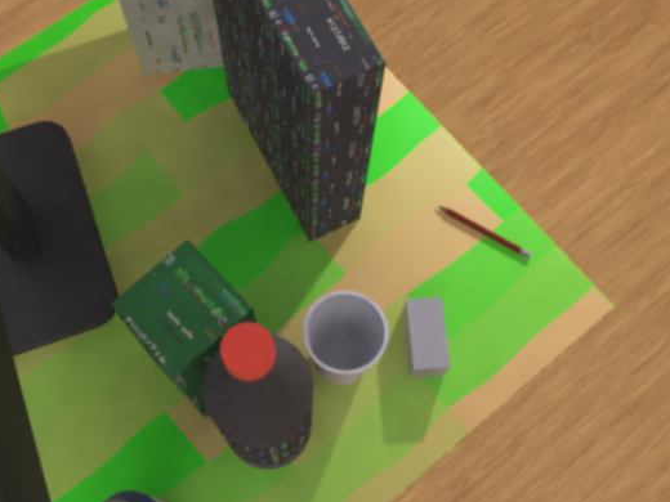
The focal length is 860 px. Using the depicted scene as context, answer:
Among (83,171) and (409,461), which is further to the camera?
(83,171)

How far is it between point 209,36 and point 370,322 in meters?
0.322

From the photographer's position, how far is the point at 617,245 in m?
1.646

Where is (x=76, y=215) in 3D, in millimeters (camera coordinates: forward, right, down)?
(813, -244, -33)

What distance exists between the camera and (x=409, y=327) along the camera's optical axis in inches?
30.03

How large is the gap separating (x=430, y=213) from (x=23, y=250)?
14.98 inches

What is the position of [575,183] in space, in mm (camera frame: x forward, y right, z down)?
(1687, 466, -131)

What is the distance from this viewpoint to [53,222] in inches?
31.91

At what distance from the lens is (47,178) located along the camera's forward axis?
82.5 centimetres

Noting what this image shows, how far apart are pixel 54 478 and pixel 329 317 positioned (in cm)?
27.6

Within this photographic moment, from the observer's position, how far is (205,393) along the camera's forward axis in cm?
58.0

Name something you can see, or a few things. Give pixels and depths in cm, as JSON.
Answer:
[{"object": "cup", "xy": [344, 335], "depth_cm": 78.9}, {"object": "box", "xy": [299, 79], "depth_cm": 57.2}]

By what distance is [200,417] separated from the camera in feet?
2.506

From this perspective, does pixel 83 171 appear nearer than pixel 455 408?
No

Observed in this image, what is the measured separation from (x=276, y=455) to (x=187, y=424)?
0.135 metres

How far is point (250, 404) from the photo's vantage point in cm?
54.2

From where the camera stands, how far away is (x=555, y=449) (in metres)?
1.514

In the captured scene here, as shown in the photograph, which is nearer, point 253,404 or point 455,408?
point 253,404
